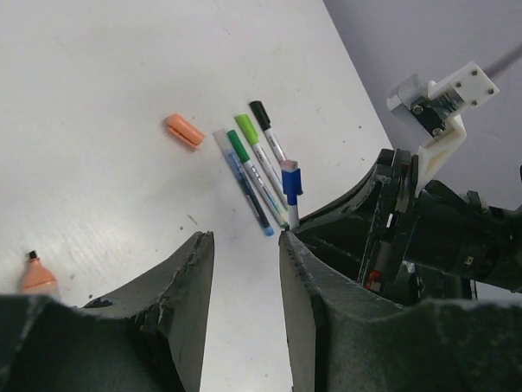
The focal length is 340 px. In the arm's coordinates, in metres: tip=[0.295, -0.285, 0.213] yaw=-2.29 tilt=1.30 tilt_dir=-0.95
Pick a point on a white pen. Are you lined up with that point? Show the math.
White pen: pixel (242, 119)
Going straight down, the gripper lands at: (106, 274)
Offset right in the picture ≈ 0.134 m
Offset up in the picture ≈ 0.198 m
Picture right, in the arm's axes = (cos(yaw), sin(yaw)) = (cos(-2.29), sin(-2.29)) = (-0.659, -0.752)
Picture up, in the arm's axes = (-sin(yaw), cos(yaw)) = (0.752, -0.659)
Move = offset right × picture right + offset up × picture up = 0.134 × (-0.659, -0.752) + 0.198 × (0.752, -0.659) = (0.061, -0.231) m
New position = tip + move = (0.295, -0.285) + (0.061, -0.231) = (0.356, -0.516) m
Distance to move = √(0.061² + (-0.231)²) = 0.239 m
Lined up (within 0.02 m)? 0.239 ≥ 0.02, so no
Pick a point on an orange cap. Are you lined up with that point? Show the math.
Orange cap: pixel (179, 126)
Going straight down, the gripper lands at: (106, 274)
Offset right in the picture ≈ 0.045 m
Offset up in the picture ≈ 0.151 m
Picture right, in the arm's axes = (cos(yaw), sin(yaw)) = (cos(-2.29), sin(-2.29)) = (-0.659, -0.752)
Picture up, in the arm's axes = (-sin(yaw), cos(yaw)) = (0.752, -0.659)
Move = offset right × picture right + offset up × picture up = 0.045 × (-0.659, -0.752) + 0.151 × (0.752, -0.659) = (0.084, -0.133) m
New position = tip + move = (0.295, -0.285) + (0.084, -0.133) = (0.379, -0.418) m
Distance to move = √(0.084² + (-0.133)²) = 0.157 m
Lined up (within 0.02 m)? 0.157 ≥ 0.02, so no
